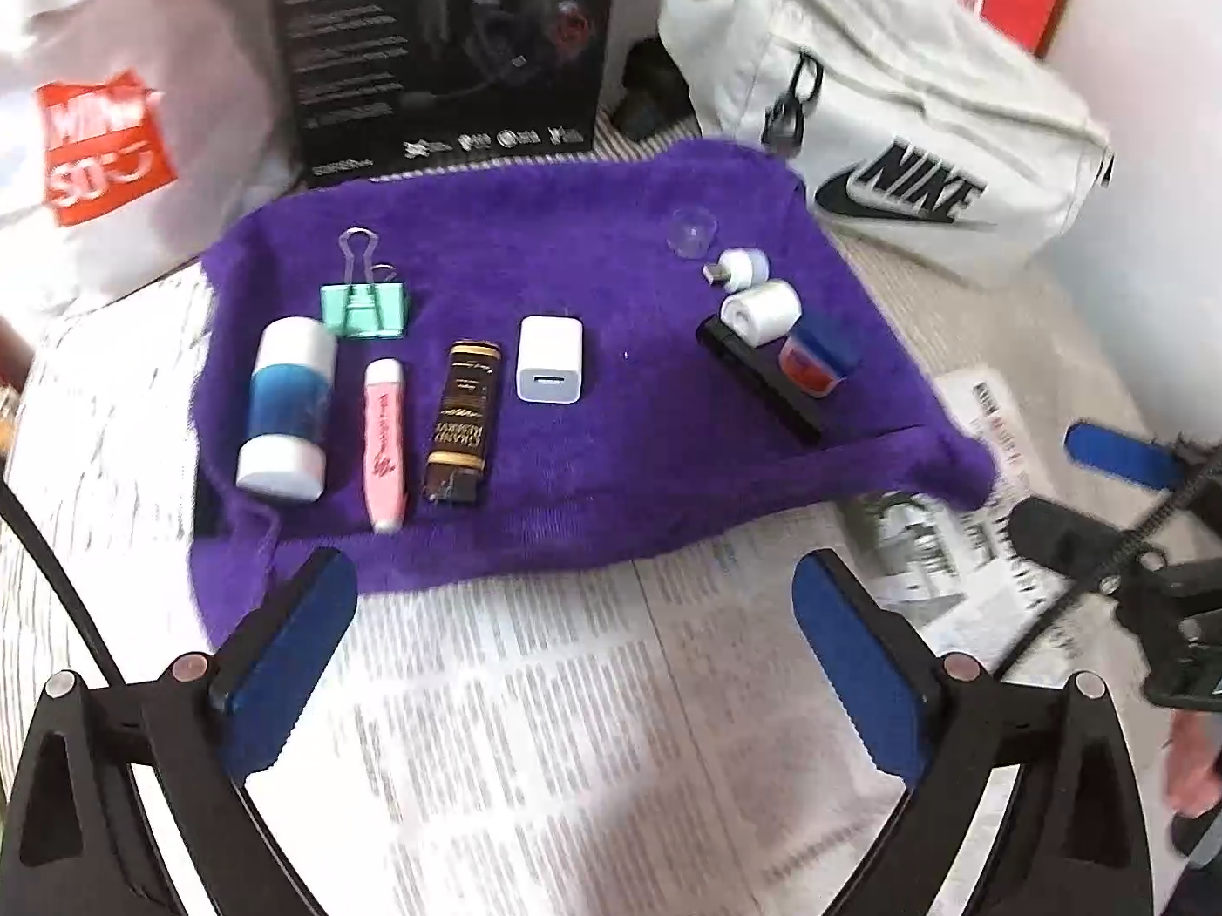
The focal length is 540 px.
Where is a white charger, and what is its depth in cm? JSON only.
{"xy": [552, 341], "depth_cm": 22.6}
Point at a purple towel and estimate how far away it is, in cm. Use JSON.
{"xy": [668, 455], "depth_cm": 23.0}
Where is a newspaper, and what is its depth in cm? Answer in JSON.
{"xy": [625, 746], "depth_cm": 16.7}
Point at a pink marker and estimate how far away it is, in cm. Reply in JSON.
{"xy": [383, 471], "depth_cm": 20.2}
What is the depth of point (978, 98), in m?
0.249
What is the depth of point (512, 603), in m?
0.195
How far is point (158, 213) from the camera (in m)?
0.220
